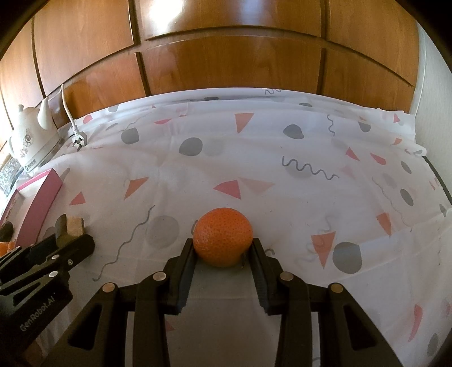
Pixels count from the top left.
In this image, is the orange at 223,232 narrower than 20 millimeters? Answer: No.
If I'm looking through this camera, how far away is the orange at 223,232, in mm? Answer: 99 millimeters, roughly.
